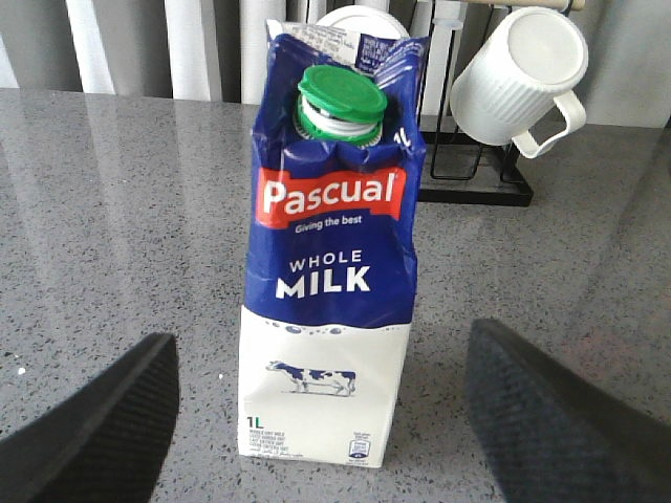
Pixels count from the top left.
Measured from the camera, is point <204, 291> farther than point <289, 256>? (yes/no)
Yes.
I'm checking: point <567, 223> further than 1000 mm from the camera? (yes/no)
No.
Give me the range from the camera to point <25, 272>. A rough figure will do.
365 mm.
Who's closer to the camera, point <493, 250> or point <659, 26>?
Point <493, 250>.
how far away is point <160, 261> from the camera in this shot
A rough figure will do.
386 mm.
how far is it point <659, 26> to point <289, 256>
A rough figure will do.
627 mm.
